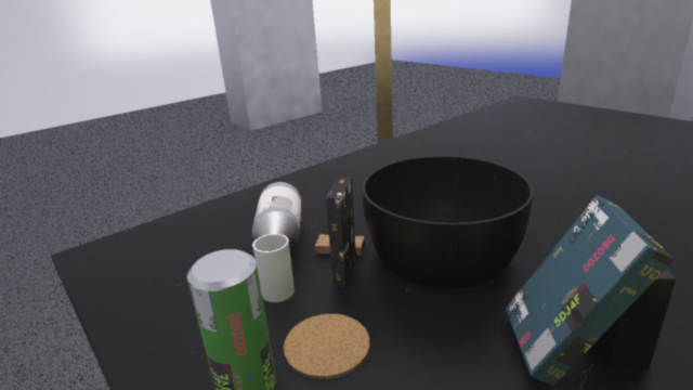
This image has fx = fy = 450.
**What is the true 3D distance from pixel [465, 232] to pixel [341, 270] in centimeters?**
14.9

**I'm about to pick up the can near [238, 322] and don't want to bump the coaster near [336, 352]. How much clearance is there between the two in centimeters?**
1.7

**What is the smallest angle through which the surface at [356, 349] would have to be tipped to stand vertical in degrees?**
90

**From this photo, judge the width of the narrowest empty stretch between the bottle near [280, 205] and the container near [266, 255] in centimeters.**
2.5

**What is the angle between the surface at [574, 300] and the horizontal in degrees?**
62

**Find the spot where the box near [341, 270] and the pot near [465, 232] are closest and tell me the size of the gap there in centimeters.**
1.3

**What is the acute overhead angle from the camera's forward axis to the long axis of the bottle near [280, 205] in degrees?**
2

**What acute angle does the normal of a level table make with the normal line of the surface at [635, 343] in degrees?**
90

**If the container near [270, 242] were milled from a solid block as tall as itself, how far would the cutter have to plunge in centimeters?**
6.2

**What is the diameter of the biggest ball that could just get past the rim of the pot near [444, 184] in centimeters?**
19.7

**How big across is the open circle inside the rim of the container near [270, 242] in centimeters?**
3.7

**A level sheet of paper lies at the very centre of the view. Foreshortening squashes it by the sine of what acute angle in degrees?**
25

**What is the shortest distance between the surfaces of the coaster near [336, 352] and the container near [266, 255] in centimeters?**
4.9

